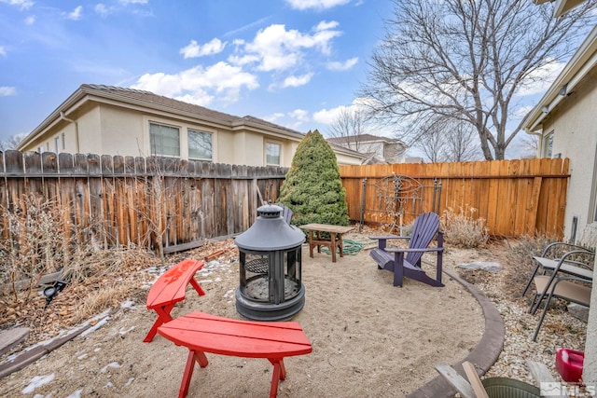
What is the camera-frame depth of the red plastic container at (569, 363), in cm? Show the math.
Edge pixels: (569, 348), (569, 382)
True size across the view: about 22.9 cm
Apparent size = 382 - 348 = 34 px
Focal length: about 250 px
Distance from the camera = focal length * true size / apparent size = 250 * 22.9 / 34 = 168.4 cm
